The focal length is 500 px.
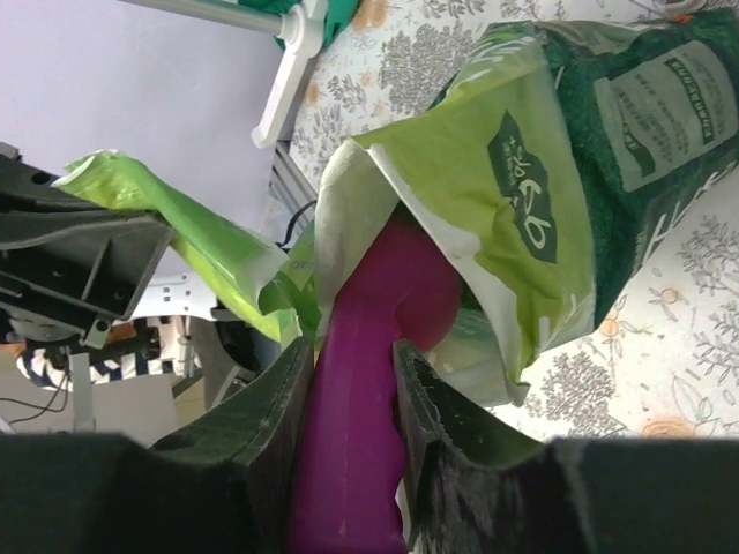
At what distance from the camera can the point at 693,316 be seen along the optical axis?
0.865 feet

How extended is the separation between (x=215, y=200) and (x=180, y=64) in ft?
0.717

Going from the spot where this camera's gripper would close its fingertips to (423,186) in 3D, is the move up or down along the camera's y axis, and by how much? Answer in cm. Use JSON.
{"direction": "up", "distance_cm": 4.5}

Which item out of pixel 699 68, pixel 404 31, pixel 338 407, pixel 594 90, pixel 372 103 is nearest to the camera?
pixel 338 407

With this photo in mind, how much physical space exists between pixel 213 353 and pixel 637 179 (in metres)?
0.828

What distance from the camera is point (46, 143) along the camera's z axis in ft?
2.118

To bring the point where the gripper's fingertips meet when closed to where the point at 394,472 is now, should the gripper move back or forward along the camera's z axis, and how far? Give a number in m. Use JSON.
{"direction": "back", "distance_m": 0.056}

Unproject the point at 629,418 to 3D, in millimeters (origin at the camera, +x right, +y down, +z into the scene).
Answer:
(154, 84, 297)

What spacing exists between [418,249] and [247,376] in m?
0.759

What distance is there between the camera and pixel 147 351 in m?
1.526

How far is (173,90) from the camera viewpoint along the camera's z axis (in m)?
0.675

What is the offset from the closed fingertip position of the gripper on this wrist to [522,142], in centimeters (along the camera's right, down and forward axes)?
(5.4, -6.3, 1.2)

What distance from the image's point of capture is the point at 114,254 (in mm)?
228

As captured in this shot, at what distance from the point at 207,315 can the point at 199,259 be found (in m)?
0.342

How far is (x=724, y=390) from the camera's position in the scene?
0.252m

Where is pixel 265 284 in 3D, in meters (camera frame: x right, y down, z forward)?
(-0.038, 0.003, 0.180)

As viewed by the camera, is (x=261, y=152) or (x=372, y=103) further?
(x=261, y=152)

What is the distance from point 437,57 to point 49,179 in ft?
1.077

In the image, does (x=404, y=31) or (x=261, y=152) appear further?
(x=261, y=152)

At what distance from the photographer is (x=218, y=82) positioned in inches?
27.38

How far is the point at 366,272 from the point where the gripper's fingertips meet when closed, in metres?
0.022

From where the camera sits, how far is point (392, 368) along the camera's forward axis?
0.121m

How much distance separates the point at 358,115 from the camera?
1.835 feet

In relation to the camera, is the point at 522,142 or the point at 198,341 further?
the point at 198,341

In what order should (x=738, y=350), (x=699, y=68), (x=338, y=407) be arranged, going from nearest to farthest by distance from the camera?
1. (x=338, y=407)
2. (x=699, y=68)
3. (x=738, y=350)

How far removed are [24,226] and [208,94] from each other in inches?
21.31

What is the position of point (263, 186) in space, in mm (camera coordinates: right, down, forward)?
(-177, -151, 831)
